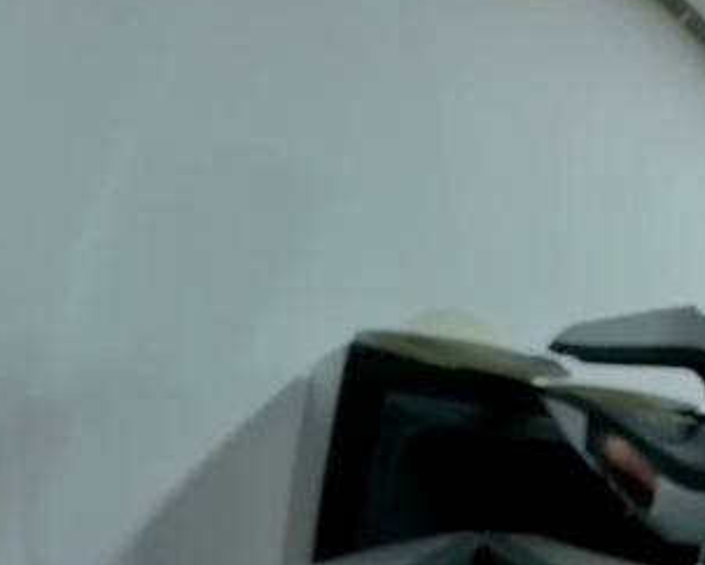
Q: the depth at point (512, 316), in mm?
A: 570
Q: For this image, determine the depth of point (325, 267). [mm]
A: 554
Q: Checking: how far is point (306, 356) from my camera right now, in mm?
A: 523
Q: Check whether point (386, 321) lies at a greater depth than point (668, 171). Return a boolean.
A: False
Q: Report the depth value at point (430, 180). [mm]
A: 611
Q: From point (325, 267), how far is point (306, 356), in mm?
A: 134
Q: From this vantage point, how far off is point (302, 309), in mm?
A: 538
